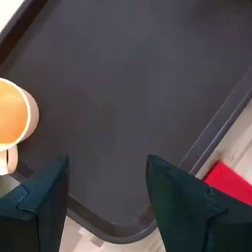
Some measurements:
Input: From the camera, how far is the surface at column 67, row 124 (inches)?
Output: 14.4
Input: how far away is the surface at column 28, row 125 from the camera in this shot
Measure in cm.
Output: 27.7
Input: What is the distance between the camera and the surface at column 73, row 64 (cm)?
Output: 36.5
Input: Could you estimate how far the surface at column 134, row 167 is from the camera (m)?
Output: 0.388
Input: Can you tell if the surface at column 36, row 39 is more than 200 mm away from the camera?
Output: yes
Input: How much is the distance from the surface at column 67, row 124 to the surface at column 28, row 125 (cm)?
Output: 9.3
